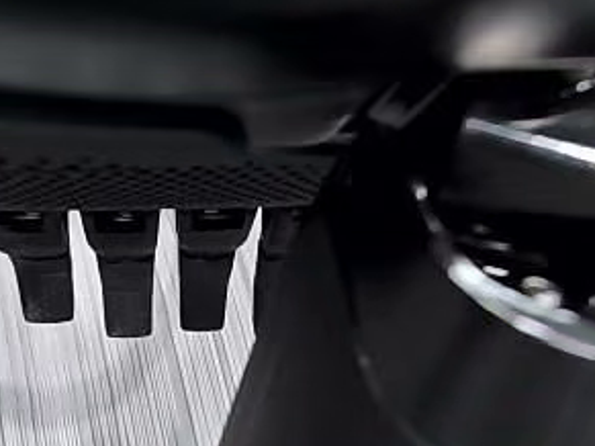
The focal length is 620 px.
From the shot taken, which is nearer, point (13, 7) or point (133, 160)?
point (13, 7)

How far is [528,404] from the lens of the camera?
0.06 m

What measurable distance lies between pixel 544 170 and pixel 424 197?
1.0 cm

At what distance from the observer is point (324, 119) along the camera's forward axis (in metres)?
0.07

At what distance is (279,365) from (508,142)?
34 mm

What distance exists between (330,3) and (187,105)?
0.02 metres

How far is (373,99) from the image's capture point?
0.208 feet

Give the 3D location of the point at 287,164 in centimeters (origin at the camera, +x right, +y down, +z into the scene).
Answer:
(-0.1, -0.7, 7.5)

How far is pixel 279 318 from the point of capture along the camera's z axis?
0.07 m

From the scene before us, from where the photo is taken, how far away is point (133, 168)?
0.246 ft

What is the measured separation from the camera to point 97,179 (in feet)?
0.26

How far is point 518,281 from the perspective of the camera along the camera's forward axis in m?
0.06

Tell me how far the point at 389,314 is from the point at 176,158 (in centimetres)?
2.9

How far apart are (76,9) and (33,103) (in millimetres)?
11

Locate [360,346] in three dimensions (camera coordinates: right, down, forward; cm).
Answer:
(0.6, 1.2, 6.3)

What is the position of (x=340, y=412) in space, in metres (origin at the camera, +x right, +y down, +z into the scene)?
(0.004, 0.020, 0.065)

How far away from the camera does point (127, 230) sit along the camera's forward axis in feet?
0.41

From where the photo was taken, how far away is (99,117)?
2.35 inches
